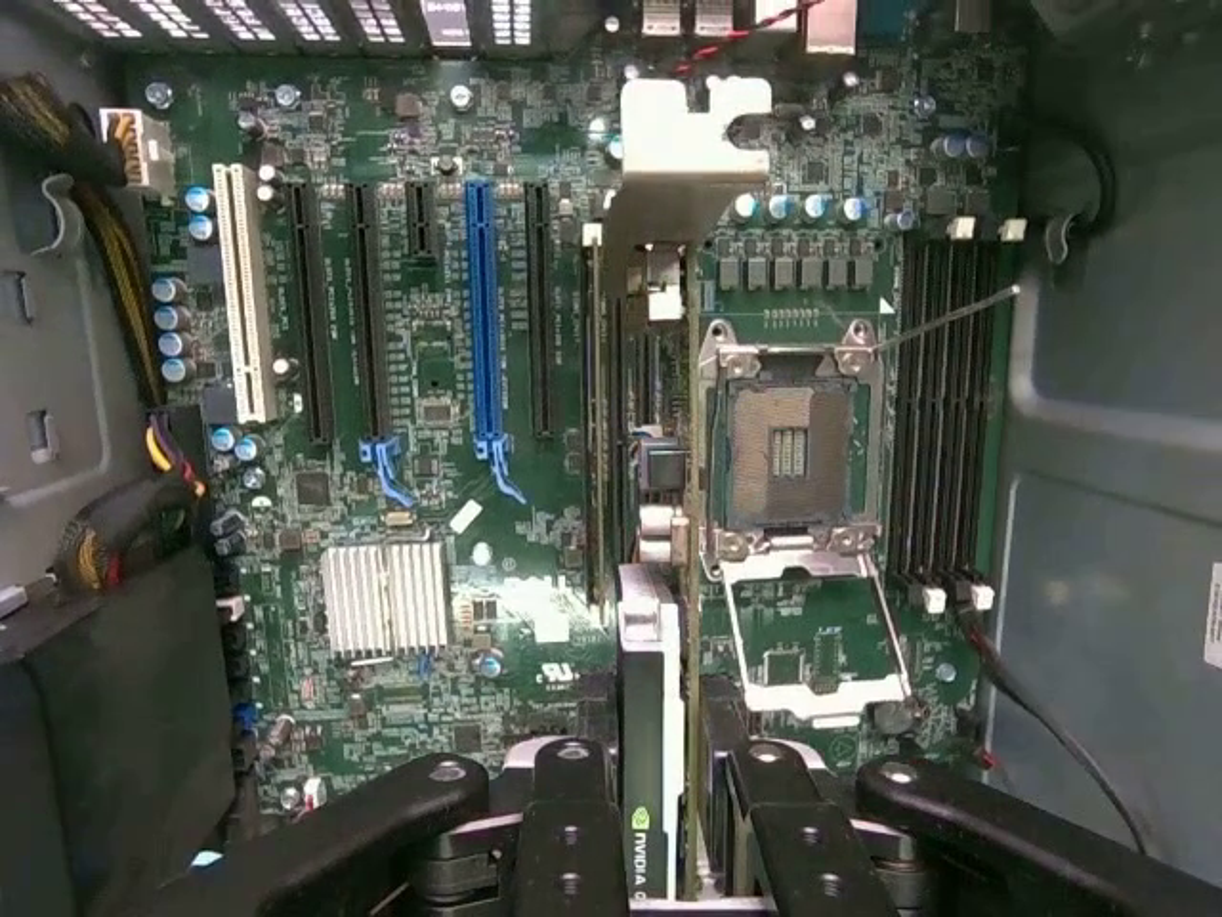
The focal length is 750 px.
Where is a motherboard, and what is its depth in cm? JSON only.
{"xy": [422, 514], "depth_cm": 28.6}
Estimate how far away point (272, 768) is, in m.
0.297
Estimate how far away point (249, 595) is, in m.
0.285
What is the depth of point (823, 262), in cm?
28.2
